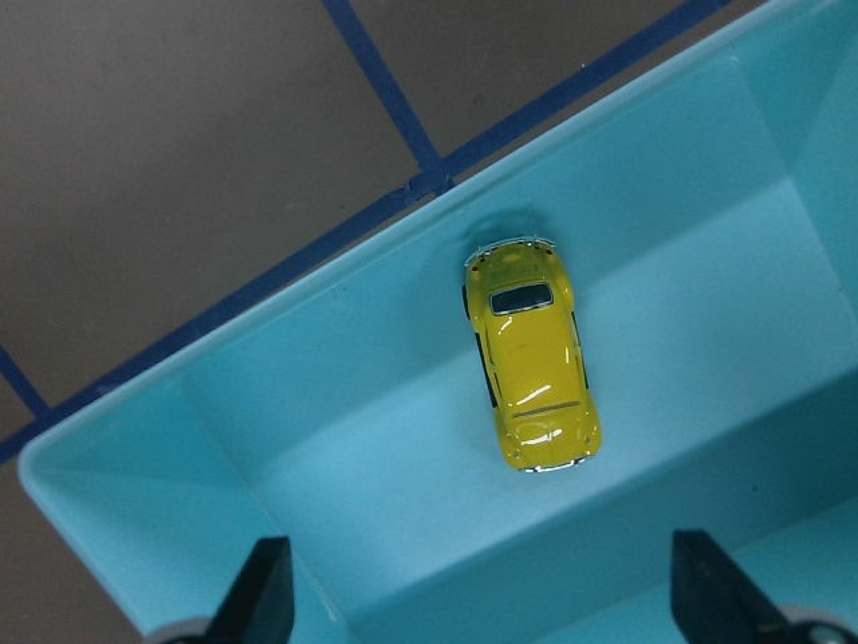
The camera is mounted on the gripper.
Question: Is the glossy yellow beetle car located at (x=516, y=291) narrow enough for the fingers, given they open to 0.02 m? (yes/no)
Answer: no

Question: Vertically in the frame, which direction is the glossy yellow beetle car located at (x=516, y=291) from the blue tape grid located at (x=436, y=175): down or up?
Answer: down

